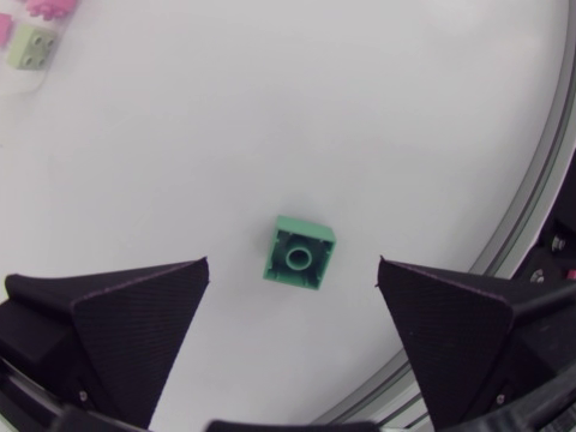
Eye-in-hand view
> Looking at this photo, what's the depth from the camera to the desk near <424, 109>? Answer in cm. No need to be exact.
Depth: 14 centimetres.
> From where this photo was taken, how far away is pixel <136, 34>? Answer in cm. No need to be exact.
Pixel <136, 34> sits about 12 centimetres away.
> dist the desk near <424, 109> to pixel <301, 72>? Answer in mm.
I get 74 millimetres.
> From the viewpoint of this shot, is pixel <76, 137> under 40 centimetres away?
yes
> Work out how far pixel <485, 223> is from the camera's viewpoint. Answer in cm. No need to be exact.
Somewhere near 16 centimetres.
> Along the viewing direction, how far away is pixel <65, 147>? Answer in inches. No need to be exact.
Somewhere near 6 inches.
